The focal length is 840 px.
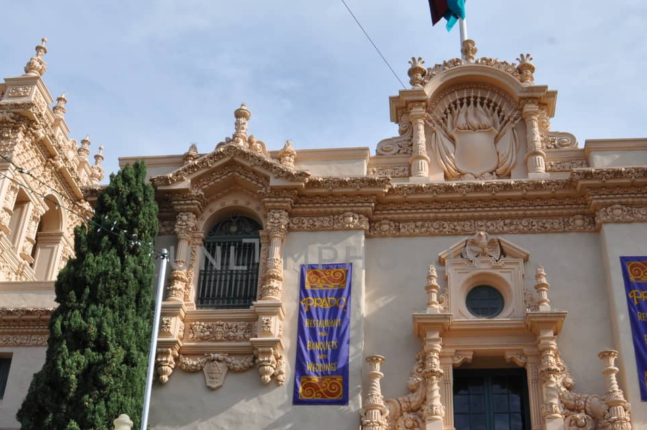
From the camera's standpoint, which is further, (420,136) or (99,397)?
(420,136)

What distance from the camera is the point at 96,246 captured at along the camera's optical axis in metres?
17.4

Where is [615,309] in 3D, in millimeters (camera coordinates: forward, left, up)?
(17525, -6085, -1972)

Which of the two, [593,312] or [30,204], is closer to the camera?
[593,312]

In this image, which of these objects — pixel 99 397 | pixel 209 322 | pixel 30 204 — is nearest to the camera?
pixel 99 397

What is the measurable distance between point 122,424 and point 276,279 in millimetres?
9103

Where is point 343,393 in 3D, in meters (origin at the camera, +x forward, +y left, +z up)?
(17.03, -0.41, -3.63)

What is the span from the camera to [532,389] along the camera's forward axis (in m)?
17.1

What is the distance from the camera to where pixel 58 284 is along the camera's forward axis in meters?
17.1

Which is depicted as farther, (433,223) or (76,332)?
(433,223)

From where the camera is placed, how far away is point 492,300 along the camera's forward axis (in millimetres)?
18451

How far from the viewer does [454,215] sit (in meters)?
19.4

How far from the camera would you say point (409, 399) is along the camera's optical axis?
16983mm

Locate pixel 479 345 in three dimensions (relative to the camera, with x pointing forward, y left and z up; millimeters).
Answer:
(17642, -3272, -2741)

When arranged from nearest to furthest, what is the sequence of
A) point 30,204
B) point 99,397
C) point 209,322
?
point 99,397, point 209,322, point 30,204

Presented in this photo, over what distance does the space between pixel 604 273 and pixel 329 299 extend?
599 cm

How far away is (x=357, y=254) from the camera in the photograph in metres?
18.9

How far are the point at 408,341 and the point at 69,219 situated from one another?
14.0 m

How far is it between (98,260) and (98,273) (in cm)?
32

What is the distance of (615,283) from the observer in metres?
17.8

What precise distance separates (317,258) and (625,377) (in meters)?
6.92

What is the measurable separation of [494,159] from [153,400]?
963 cm

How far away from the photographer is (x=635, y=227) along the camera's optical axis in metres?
18.6
